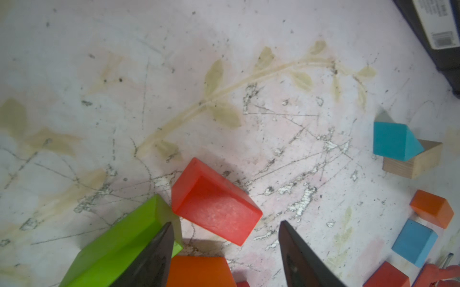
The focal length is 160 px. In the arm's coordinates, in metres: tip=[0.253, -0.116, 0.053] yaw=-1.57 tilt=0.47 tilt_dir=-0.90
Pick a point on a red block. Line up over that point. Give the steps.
Red block: at (214, 209)
Where the gripper would land: (219, 216)
Offset right in the picture ≈ -0.004 m
Offset up in the picture ≈ 0.006 m
Picture right, in the arm's axes = (cos(yaw), sin(yaw)) = (cos(-1.57), sin(-1.57)) = (0.001, -1.000)
Picture up, in the arm's axes = (-sin(yaw), cos(yaw)) = (1.000, 0.001)
Move = offset right * picture right + offset up * picture up = -0.004 * (0.001, -1.000) + 0.006 * (1.000, 0.001) = (0.006, 0.004) m
Target = tip + move = (0.253, -0.116) + (0.006, 0.004) = (0.259, -0.112) m
Length of the move = sqrt(0.006^2 + 0.004^2) = 0.007 m
Lined up before moving (within 0.02 m)? 0.007 < 0.02, so yes
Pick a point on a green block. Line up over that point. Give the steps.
Green block: at (120, 246)
Where the gripper would land: (219, 216)
Offset right in the picture ≈ -0.058 m
Offset up in the picture ≈ -0.004 m
Picture right, in the arm's axes = (cos(yaw), sin(yaw)) = (cos(-1.57), sin(-1.57)) = (0.001, -1.000)
Picture up, in the arm's axes = (-sin(yaw), cos(yaw)) = (1.000, 0.001)
Move = offset right * picture right + offset up * picture up = -0.058 * (0.001, -1.000) + (-0.004) * (1.000, 0.001) = (-0.004, 0.058) m
Target = tip + move = (0.253, -0.116) + (-0.004, 0.058) = (0.249, -0.058) m
Length of the move = sqrt((-0.004)^2 + 0.058^2) = 0.058 m
Lined up before moving (within 0.02 m)? 0.058 >= 0.02, so no
